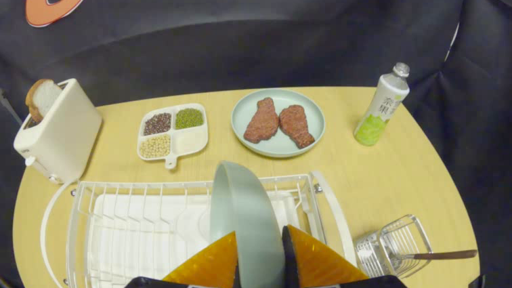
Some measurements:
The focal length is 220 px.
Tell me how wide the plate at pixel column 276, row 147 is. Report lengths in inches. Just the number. 8.1
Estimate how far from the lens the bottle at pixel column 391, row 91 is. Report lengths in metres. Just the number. 0.329
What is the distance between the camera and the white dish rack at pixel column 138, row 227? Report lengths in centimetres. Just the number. 29.1
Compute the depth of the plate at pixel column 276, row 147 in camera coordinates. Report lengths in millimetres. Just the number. 445
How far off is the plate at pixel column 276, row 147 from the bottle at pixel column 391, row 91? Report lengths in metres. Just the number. 0.257
